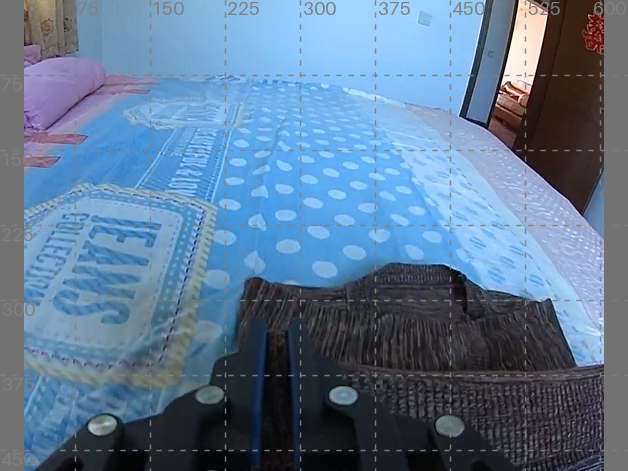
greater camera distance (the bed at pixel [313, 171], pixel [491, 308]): the bed at pixel [313, 171]
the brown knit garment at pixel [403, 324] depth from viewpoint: 359 millimeters
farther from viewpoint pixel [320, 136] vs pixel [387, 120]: pixel [387, 120]
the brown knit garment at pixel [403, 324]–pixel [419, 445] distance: 304 millimeters
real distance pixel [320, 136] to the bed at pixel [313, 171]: 197 millimeters
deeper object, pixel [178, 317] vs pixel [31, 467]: pixel [178, 317]
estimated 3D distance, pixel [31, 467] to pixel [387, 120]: 1119 millimeters
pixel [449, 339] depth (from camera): 342 millimeters
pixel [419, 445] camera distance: 68 millimeters
